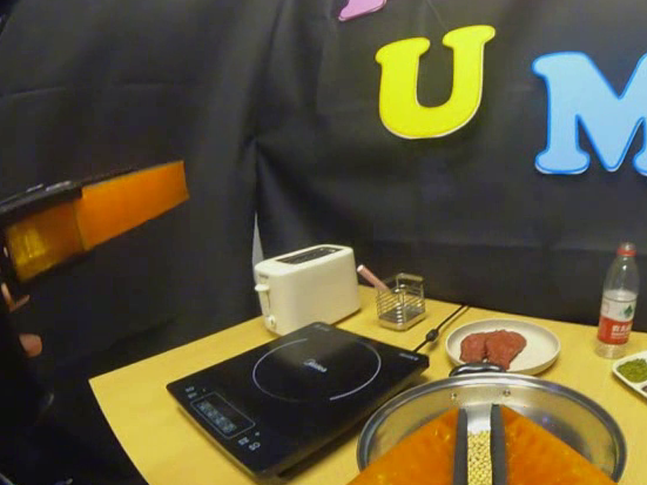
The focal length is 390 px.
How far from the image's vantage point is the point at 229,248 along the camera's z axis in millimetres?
1238

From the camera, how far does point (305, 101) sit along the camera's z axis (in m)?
1.073

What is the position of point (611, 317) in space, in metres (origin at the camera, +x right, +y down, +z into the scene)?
(0.463, 0.145, 0.474)

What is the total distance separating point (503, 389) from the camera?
0.406 m

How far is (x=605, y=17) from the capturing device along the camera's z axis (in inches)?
19.69

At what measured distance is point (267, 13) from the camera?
3.689ft

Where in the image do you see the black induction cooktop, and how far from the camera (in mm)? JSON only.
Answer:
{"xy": [296, 382], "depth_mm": 500}

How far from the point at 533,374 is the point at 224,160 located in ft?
3.653

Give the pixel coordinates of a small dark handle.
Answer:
(479,368)

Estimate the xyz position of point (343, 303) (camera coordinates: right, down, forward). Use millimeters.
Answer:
(41, 153, 835)

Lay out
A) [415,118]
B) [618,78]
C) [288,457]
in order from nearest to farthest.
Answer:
[288,457]
[618,78]
[415,118]

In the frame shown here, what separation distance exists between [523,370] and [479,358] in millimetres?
84

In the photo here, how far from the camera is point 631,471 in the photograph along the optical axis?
236 millimetres

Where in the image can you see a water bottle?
(618, 301)

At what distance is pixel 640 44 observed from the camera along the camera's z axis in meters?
0.456

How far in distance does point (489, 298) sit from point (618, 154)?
1.549 ft

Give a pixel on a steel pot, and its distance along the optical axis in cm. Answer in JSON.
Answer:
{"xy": [592, 425], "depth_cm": 29.2}

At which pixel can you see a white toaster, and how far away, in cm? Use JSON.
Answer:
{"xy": [304, 285], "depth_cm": 74.4}

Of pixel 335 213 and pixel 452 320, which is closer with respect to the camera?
pixel 452 320

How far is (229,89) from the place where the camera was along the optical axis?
1186 millimetres

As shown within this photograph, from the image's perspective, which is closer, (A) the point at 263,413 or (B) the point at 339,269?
(A) the point at 263,413

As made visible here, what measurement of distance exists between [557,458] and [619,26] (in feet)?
2.902

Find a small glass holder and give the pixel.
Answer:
(399,301)
